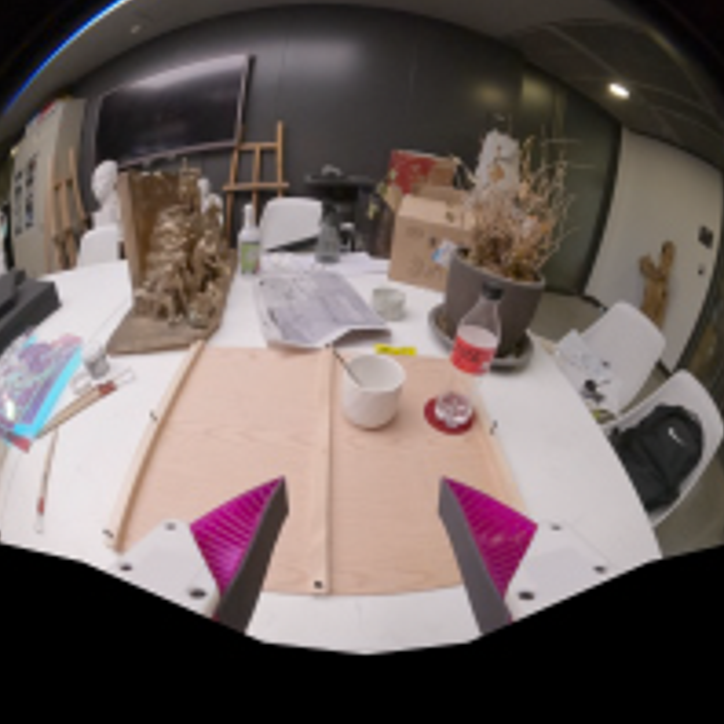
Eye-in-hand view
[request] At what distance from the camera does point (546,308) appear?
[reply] ~307 centimeters
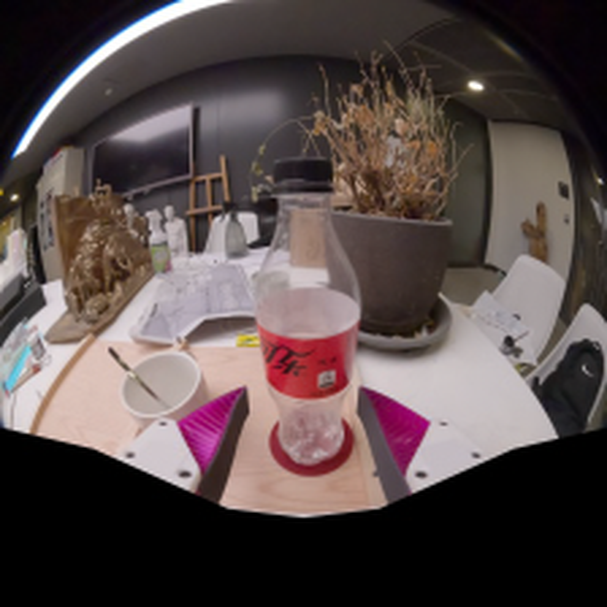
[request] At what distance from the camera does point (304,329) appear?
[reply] ~12 centimeters
